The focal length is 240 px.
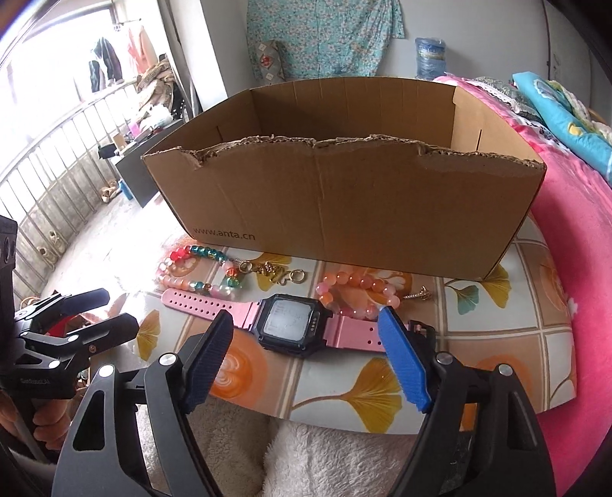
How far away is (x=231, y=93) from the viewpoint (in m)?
1.489

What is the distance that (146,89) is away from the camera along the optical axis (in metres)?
1.326

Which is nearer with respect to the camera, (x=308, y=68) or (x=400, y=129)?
(x=400, y=129)

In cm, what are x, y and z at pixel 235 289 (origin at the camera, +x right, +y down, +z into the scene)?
(-5.9, 3.2, 19.7)

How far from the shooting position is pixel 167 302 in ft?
0.640

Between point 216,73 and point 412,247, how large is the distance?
1918 millimetres

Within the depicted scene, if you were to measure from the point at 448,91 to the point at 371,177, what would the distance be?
238 mm

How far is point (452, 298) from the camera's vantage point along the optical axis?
0.510ft

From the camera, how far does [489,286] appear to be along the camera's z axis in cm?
15.2

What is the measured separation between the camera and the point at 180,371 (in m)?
0.067

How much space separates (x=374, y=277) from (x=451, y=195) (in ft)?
0.298

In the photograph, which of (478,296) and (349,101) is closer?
(478,296)

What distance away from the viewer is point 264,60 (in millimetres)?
1462

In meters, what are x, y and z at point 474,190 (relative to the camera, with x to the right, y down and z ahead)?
(0.094, -0.035, 0.101)

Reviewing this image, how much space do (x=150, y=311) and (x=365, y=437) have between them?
221 mm

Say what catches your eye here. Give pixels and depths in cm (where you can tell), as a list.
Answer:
- watch (290,324): 15.1 cm
- bedcover (581,245)
- cardboard box (344,207): 14.5 cm
- small bracelet (360,291)

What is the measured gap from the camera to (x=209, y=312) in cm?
18.2

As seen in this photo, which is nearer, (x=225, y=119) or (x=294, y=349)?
(x=294, y=349)
